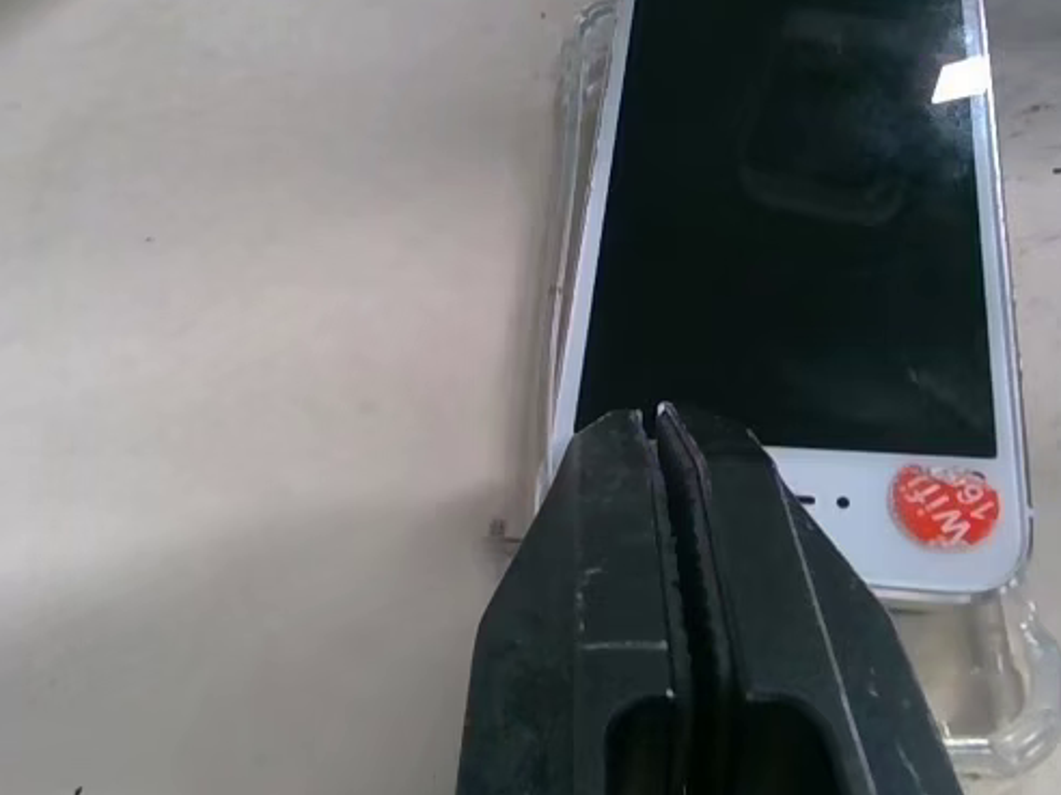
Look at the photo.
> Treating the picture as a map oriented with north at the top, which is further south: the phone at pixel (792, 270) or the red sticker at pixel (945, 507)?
the red sticker
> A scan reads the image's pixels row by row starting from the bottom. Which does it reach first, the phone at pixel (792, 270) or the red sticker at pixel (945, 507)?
the red sticker
